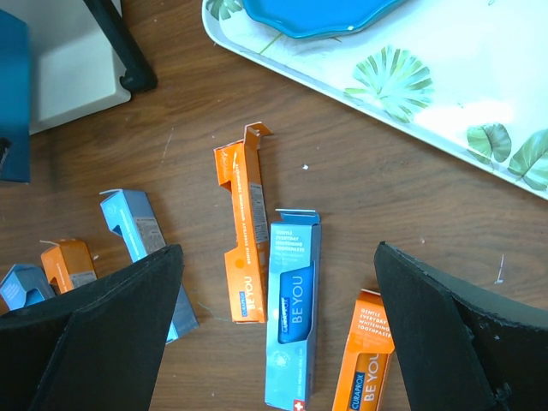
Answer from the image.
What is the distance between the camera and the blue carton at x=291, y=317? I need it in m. 0.289
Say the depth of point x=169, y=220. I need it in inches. 14.4
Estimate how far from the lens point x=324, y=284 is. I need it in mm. 309
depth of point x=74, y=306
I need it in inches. 3.2
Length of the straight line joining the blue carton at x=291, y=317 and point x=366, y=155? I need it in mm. 156
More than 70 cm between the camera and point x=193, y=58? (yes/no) no
